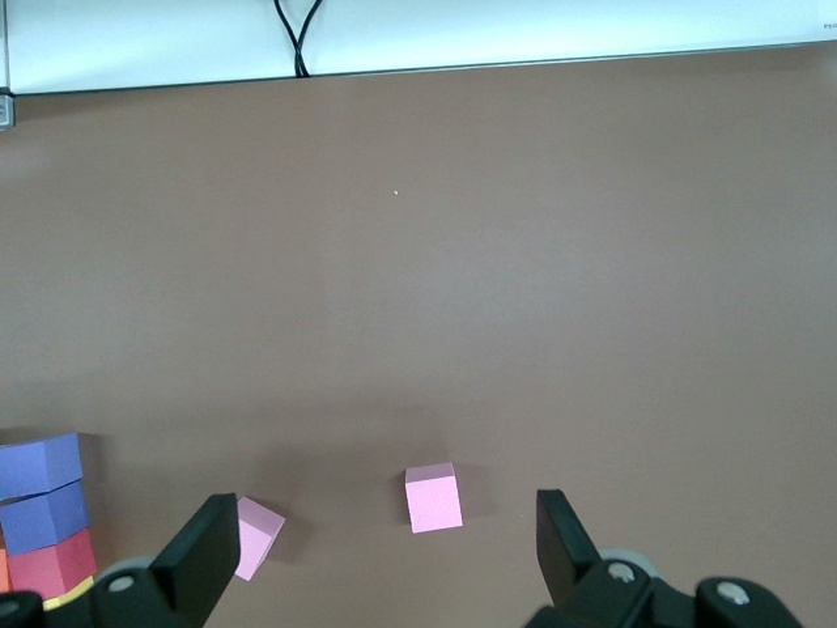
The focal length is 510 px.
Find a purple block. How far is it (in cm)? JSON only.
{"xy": [432, 484], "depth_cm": 59.7}
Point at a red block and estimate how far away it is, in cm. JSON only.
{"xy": [54, 569], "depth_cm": 60.4}
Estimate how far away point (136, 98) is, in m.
0.68
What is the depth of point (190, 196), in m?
0.67
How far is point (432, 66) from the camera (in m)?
0.67
